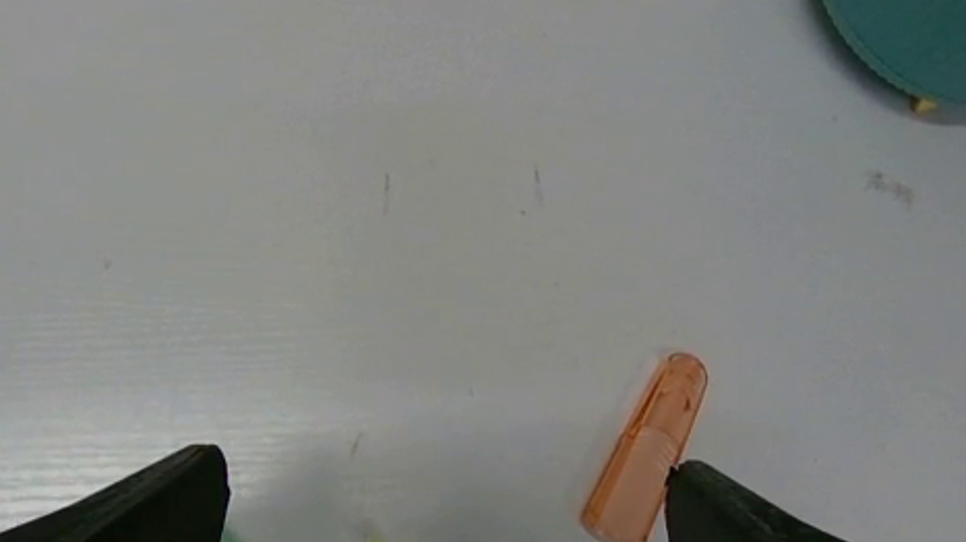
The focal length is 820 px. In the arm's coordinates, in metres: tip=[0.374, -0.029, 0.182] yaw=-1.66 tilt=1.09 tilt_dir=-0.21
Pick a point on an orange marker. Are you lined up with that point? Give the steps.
Orange marker: at (644, 452)
Where the gripper would land if lowered straight down: (364, 507)
Offset right in the picture ≈ 0.110 m
Offset up in the picture ≈ 0.023 m
Picture right, in the arm's axes = (cos(yaw), sin(yaw)) = (cos(-1.66), sin(-1.66)) = (-0.089, -0.996)
Picture up, in the arm's axes = (-sin(yaw), cos(yaw)) = (0.996, -0.089)
Move = offset right × picture right + offset up × picture up = 0.110 × (-0.089, -0.996) + 0.023 × (0.996, -0.089) = (0.013, -0.112) m
Goal = tip + move = (0.374, -0.029) + (0.013, -0.112) = (0.387, -0.141) m
Length of the move = √(0.013² + (-0.112)²) = 0.113 m
Lined up (within 0.02 m)? 0.113 ≥ 0.02, so no
